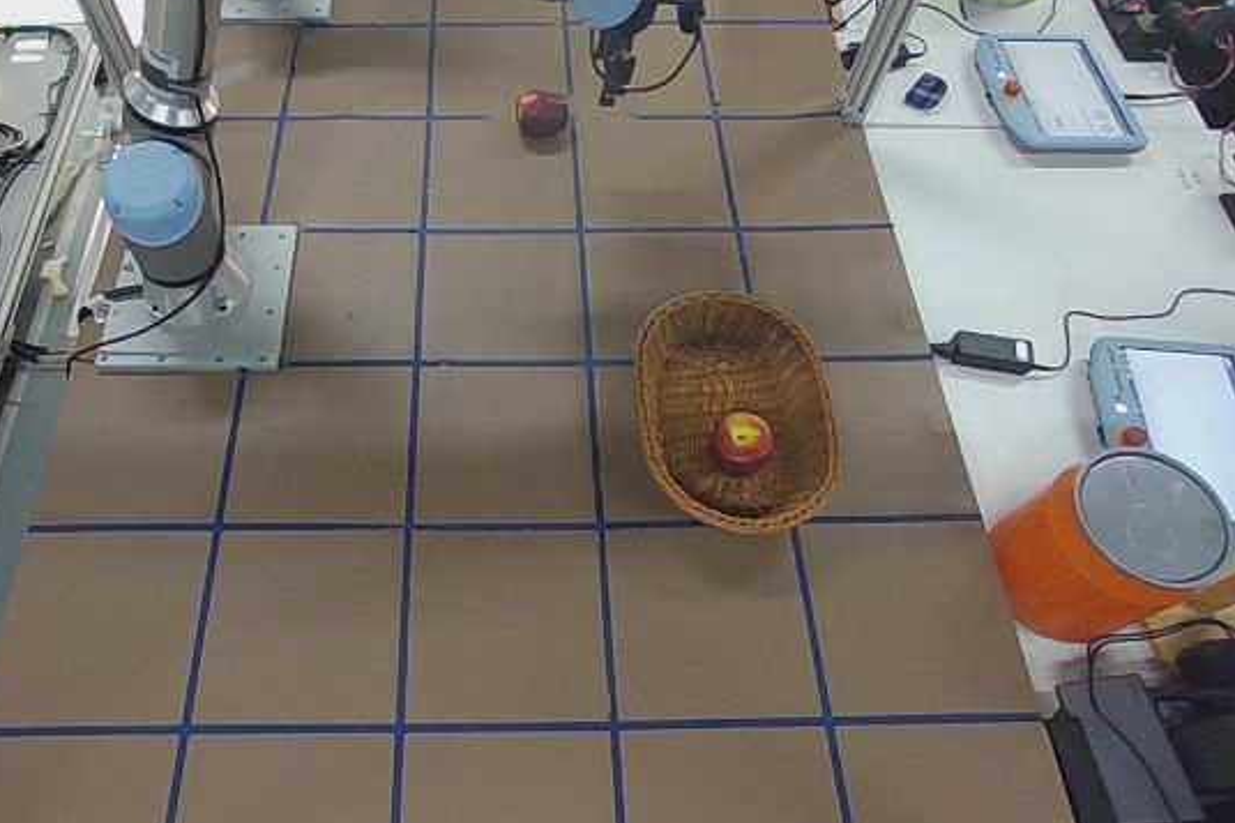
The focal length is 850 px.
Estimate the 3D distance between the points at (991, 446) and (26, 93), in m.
2.561
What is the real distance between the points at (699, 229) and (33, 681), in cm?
107.2
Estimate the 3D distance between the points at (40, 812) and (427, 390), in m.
0.649
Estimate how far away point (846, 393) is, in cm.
115.1
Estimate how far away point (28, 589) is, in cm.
102.6
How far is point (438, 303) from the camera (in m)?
1.230
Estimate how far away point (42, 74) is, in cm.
244.3
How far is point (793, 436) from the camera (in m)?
1.088
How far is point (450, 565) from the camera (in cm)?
103.6
